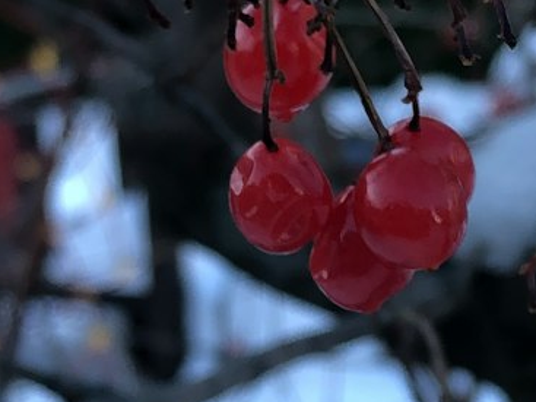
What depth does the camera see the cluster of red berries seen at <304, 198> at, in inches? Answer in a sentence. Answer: From where the picture was taken, the cluster of red berries seen at <304, 198> is about 9.1 in away.
